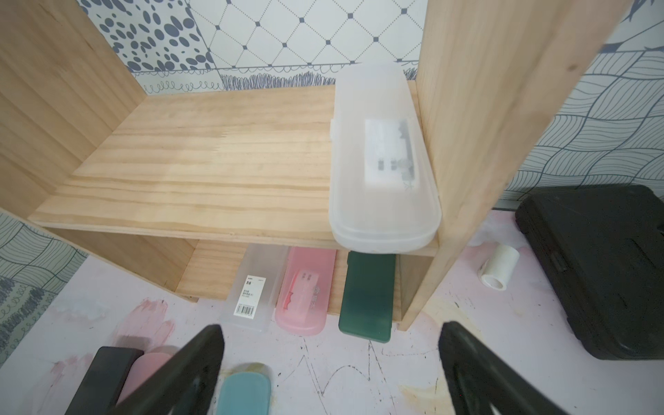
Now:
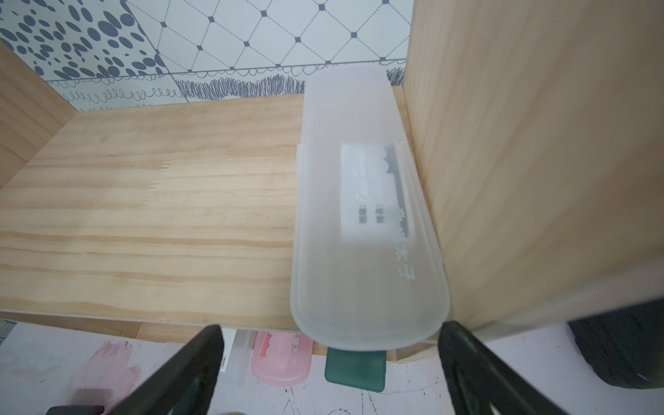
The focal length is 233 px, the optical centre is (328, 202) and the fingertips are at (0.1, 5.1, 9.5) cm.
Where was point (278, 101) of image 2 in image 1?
[312, 90]
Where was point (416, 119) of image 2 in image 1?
[424, 104]
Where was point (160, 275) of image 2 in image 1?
[228, 206]
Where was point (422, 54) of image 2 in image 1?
[430, 56]
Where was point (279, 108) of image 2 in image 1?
[313, 95]
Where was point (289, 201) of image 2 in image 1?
[323, 160]
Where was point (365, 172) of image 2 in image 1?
[383, 138]
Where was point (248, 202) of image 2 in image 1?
[291, 161]
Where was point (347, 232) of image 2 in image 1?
[369, 175]
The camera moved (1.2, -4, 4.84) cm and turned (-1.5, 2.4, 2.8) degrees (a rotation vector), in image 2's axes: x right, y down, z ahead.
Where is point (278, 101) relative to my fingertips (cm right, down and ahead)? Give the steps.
Match in image 1: (312, 90)
Lens distortion: small
With the camera's turn undone = (312, 90) rotated by (1.5, -2.4, -2.8) degrees = (296, 83)
Parallax in x = 296 - 278 = 18 px
Pixels from centre = 296 - 328 = -32 px
Depth = (focal length * move right - pixels from centre * move ahead) / parallax = (233 * 1.2 - (-32) * 4.84) / 18 = (279.6 - (-154.88)) / 18 = 434.48 / 18 = 24.1 cm
Right of the camera: about -5.2 cm
Down from the camera: about -9.8 cm
Offset = (right, down, depth) - fingertips = (-5.2, -9.8, 24.1) - (0.1, 5.1, 9.5) = (-5.3, -14.9, 14.6) cm
Would closing now pinch that exact spot? no
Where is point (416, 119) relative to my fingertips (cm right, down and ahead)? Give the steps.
Match in image 1: (424, 104)
Lens distortion: small, but non-square pixels can throw off triangulation
Estimated depth: about 17.1 cm
Right of the camera: about 6.5 cm
Down from the camera: about -5.7 cm
Offset = (right, down, depth) - fingertips = (6.5, -5.7, 17.1) - (0.1, 5.1, 9.5) = (6.4, -10.8, 7.6) cm
Would closing now pinch that exact spot? no
